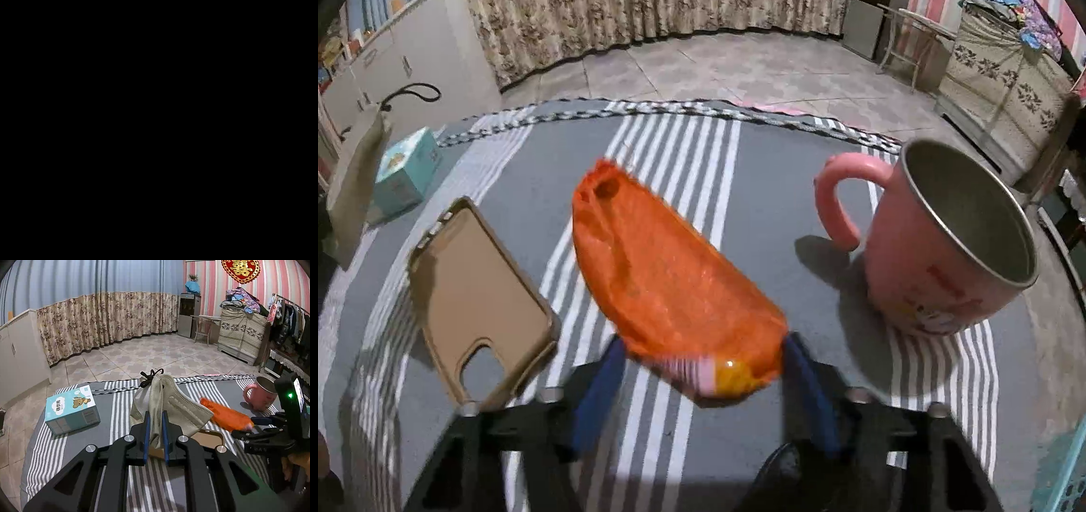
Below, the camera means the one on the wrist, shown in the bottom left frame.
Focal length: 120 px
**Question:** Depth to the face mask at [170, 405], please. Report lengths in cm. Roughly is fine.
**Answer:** 13 cm

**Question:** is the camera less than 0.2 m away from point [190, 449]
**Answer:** yep

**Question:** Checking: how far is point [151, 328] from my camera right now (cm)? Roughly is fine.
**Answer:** 245 cm

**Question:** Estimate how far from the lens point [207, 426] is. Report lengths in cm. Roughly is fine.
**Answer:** 21 cm

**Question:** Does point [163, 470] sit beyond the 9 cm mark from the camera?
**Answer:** yep

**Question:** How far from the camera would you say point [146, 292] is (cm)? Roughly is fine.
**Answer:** 190 cm

